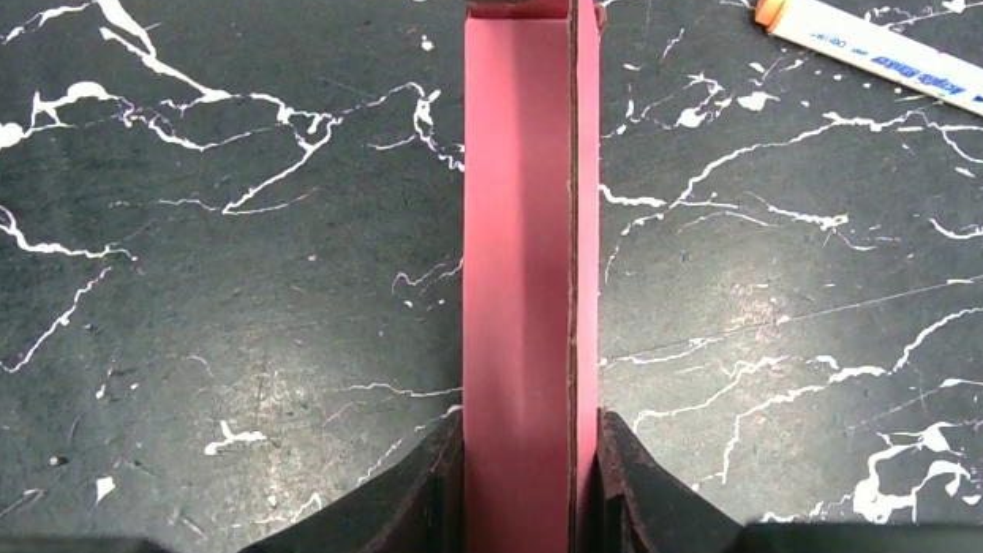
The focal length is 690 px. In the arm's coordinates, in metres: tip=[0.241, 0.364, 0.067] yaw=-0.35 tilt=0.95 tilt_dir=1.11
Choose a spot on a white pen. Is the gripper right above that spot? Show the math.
White pen: pixel (800, 19)
Going straight down, the gripper lands at: (530, 424)
Error right in the picture ≈ 0.087 m
Error up in the picture ≈ 0.120 m
Picture right, in the arm's axes = (cos(yaw), sin(yaw)) = (cos(-0.35), sin(-0.35)) = (0.939, -0.343)
Picture up, in the arm's axes = (-sin(yaw), cos(yaw)) = (0.343, 0.939)
Move = error right × picture right + error up × picture up = 0.087 × (0.939, -0.343) + 0.120 × (0.343, 0.939) = (0.123, 0.083) m
Target = tip + move = (0.241, 0.364) + (0.123, 0.083) = (0.364, 0.447) m
Distance to move = √(0.123² + 0.083²) = 0.148 m
Lined up (within 0.02 m)? 0.148 ≥ 0.02, so no
